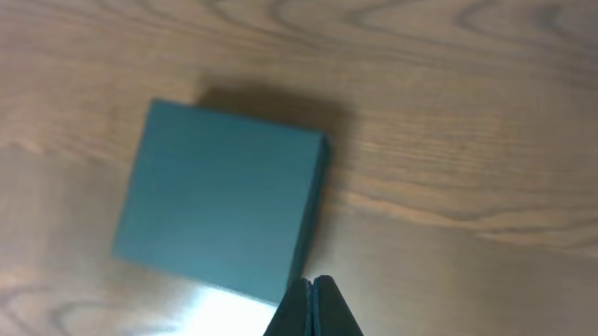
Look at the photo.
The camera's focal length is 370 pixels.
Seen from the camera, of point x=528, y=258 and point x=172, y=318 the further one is point x=172, y=318.
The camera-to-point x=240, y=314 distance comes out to 46 centimeters.
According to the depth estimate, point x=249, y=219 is 38 centimeters from the camera.
